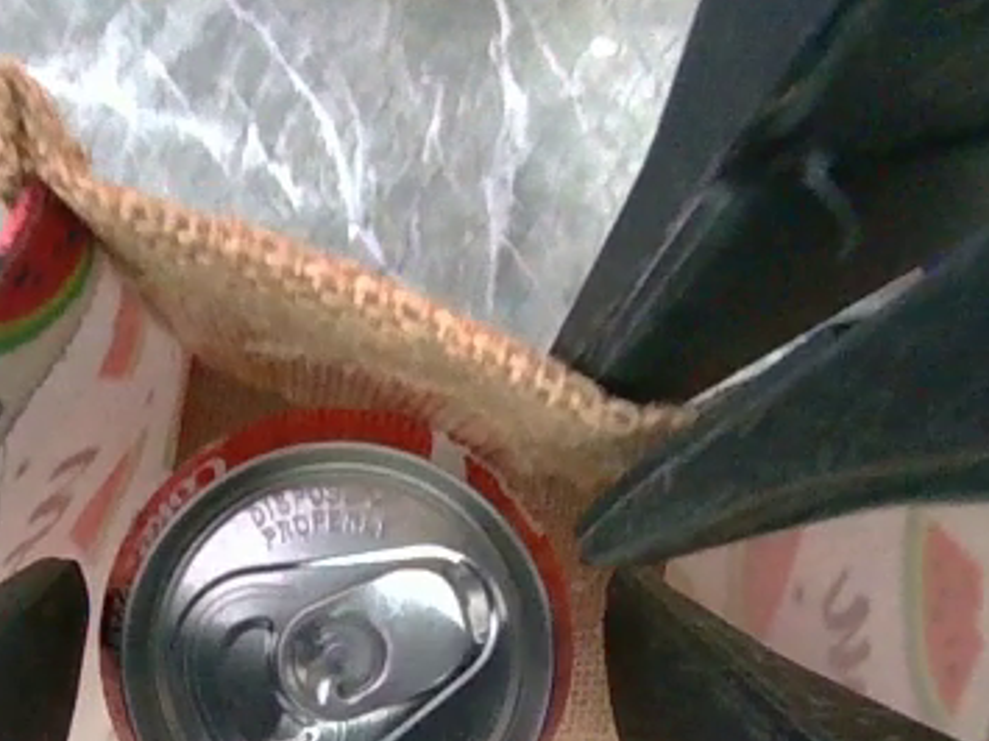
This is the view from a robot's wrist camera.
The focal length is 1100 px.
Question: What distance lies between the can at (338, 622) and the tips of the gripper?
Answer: 0.017 m

